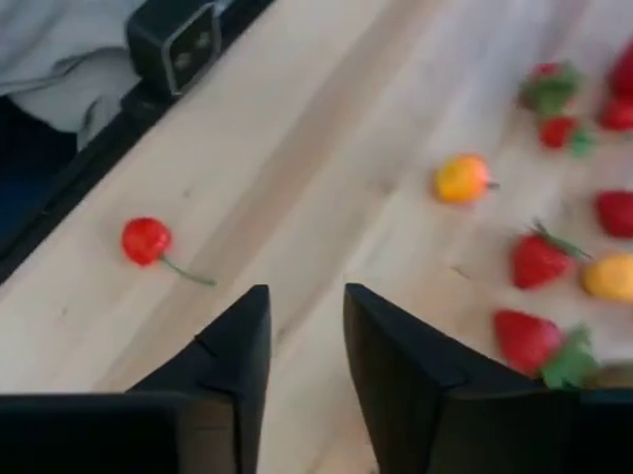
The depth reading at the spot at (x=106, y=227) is 226 millimetres.
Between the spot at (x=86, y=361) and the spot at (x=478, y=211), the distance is 246 millimetres.
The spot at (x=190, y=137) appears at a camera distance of 252 millimetres.
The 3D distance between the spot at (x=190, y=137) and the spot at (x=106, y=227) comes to 72 millimetres.
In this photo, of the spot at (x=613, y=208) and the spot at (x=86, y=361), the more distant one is the spot at (x=613, y=208).
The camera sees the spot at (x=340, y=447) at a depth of 226 millimetres.
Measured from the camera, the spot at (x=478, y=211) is 286 millimetres away.
